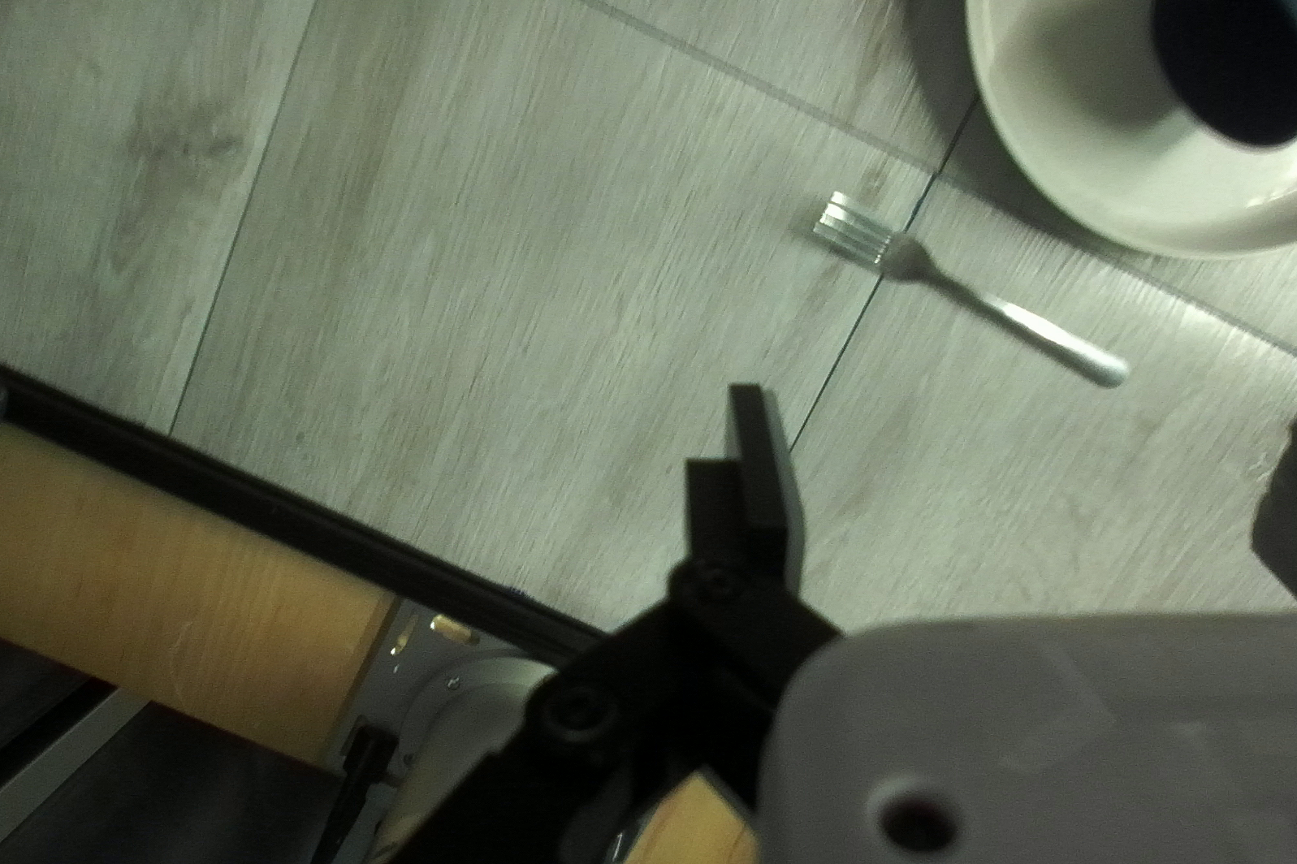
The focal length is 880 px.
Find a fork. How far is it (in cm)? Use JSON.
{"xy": [881, 247], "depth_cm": 45.0}
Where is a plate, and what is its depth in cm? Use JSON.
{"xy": [1179, 192], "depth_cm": 43.4}
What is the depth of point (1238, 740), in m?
0.070
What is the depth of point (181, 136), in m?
0.446
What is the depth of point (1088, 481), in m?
0.476
